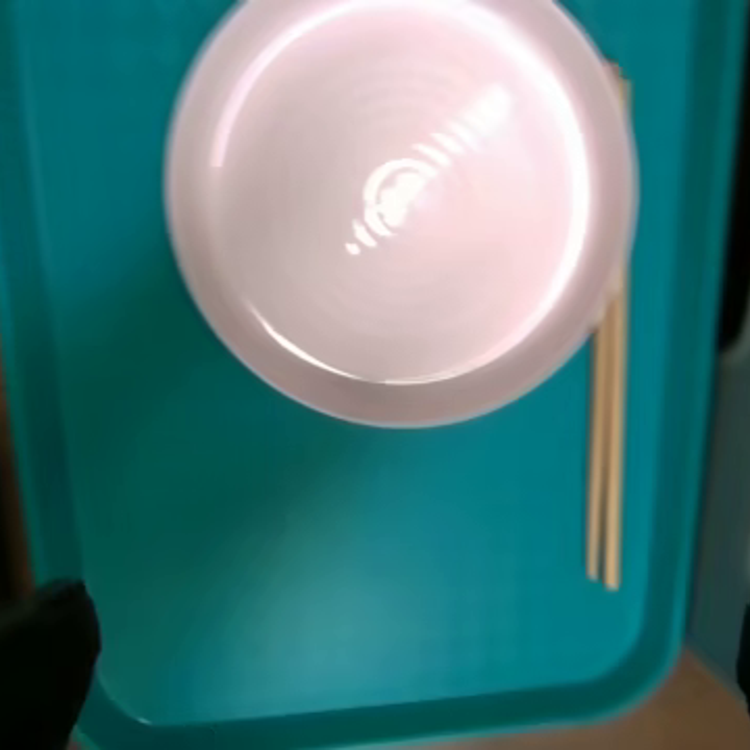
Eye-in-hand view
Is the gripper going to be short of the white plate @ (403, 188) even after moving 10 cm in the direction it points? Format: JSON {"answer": true}
